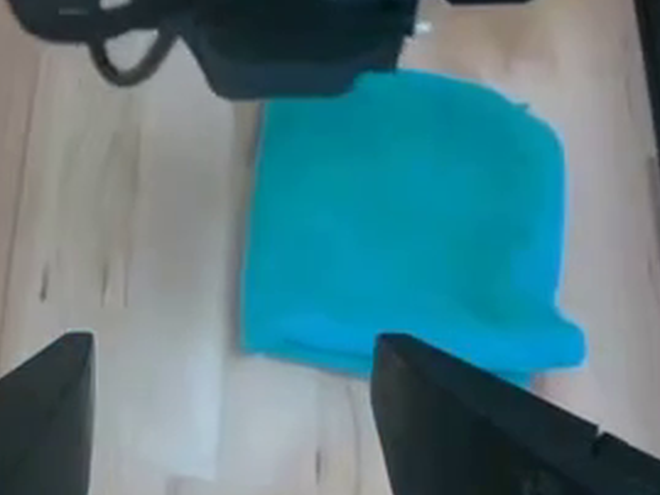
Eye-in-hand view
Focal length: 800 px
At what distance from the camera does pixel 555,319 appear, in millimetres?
390 mm
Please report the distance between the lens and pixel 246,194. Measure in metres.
0.383 m
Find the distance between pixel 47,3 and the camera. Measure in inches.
9.9 in
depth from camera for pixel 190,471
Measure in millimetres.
336 mm
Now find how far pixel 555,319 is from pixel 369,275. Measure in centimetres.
8.7 cm
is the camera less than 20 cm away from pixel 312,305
no
